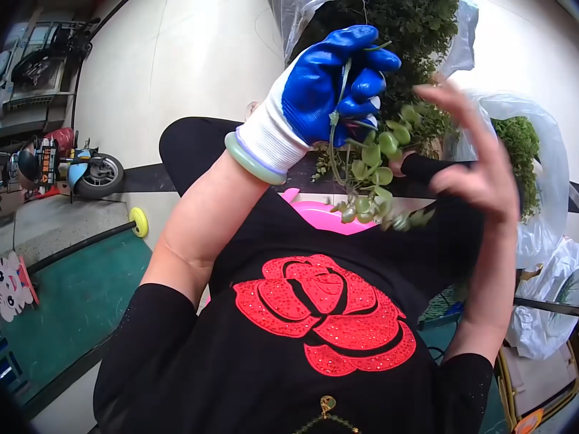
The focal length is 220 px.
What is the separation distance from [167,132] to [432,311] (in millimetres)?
958

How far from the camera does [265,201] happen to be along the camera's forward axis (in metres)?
0.461

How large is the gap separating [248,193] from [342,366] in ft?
0.637

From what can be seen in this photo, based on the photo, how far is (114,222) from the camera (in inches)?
44.14

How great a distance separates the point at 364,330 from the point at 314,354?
0.056 m

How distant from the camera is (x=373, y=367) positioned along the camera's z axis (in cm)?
16.1

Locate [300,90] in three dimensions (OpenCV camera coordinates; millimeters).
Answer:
(7, -97, 152)

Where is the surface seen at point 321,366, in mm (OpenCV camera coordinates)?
(26, 130, 160)

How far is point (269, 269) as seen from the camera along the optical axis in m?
0.284

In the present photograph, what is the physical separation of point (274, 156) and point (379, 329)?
19.6cm

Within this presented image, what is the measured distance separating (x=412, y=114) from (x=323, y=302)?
0.701ft

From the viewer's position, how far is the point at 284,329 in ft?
0.562

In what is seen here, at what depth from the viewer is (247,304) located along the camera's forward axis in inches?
7.36

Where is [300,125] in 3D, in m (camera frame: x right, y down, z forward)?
(0.009, -0.076, 0.173)

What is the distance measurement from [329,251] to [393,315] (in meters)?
0.170

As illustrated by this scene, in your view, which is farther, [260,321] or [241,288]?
[241,288]

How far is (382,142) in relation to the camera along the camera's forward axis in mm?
179

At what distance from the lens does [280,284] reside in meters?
0.222

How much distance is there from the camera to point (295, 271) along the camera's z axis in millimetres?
267
